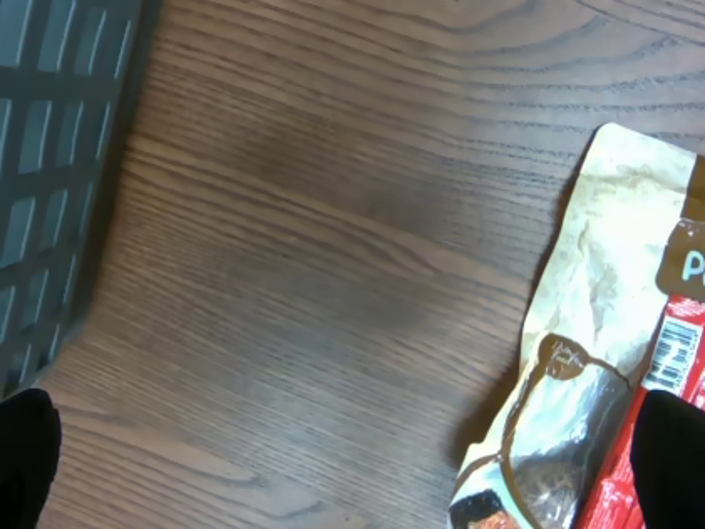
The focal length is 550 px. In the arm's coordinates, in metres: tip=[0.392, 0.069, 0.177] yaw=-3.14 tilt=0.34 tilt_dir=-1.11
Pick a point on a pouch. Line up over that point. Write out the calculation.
Pouch: at (670, 344)
Where the gripper would land: (391, 244)
Error right in the image ≈ 0.121 m
Error up in the image ≈ -0.031 m
Image right, in the arm's axes = (cos(yaw), sin(yaw)) = (cos(-3.14), sin(-3.14)) = (-1.000, -0.002)
Image up, in the arm's axes = (-sin(yaw), cos(yaw)) = (0.002, -1.000)
Move = error right · image right + error up · image up = 0.121 · (-1.000, -0.002) + (-0.031) · (0.002, -1.000) = (-0.121, 0.031) m
Goal = tip + move = (0.392, 0.069) + (-0.121, 0.031) = (0.271, 0.100) m
Length of the move = √((-0.121)² + 0.031²) = 0.125 m
Lined up before moving (within 0.02 m)? 0.125 ≥ 0.02, so no
